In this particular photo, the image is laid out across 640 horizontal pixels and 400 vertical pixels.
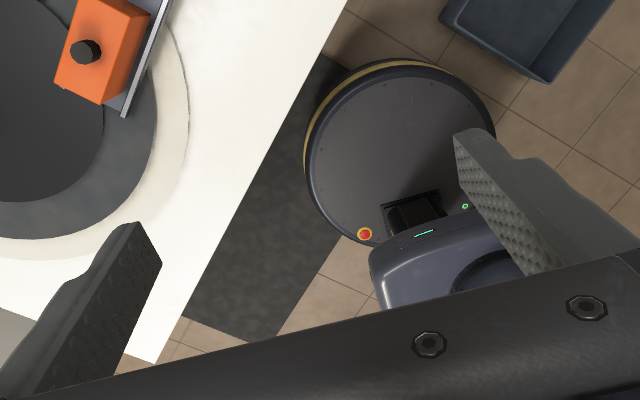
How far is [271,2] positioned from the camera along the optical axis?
511mm

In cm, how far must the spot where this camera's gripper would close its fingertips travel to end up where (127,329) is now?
6.7

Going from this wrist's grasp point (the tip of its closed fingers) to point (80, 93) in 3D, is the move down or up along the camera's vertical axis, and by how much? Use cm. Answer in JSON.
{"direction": "up", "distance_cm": 11.3}

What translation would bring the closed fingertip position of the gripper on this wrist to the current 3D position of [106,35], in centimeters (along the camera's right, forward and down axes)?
(-20.5, 28.7, -16.5)

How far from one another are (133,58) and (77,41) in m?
0.083

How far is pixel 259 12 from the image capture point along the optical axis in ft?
1.689

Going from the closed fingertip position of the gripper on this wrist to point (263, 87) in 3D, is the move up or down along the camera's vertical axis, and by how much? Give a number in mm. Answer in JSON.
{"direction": "up", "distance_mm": 140}

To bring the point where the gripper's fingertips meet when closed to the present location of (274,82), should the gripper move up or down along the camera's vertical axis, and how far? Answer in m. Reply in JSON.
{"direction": "up", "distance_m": 0.146}

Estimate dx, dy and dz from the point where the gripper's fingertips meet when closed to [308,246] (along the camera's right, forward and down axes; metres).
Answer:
(-0.037, 1.571, 0.180)

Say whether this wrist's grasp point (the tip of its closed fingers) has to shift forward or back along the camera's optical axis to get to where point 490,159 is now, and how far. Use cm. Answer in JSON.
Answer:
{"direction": "back", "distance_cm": 3.2}

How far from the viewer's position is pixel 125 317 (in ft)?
0.432

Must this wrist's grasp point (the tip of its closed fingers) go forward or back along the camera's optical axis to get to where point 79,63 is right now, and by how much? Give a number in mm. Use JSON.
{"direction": "forward", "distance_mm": 279}

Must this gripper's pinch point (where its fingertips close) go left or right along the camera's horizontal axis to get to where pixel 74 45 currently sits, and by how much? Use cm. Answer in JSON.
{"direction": "left", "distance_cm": 22.9}

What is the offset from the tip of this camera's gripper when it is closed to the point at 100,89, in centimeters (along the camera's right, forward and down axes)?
(-22.2, 30.9, -11.6)

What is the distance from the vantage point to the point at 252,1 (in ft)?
1.673

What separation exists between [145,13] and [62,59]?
0.321 feet

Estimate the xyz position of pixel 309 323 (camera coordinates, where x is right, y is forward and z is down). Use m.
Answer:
(-0.045, 1.903, 0.529)

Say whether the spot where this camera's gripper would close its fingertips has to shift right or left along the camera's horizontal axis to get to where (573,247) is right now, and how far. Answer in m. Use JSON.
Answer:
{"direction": "right", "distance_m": 0.057}

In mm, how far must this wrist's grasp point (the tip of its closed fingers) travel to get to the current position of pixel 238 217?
1542

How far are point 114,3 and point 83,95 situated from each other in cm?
9.9
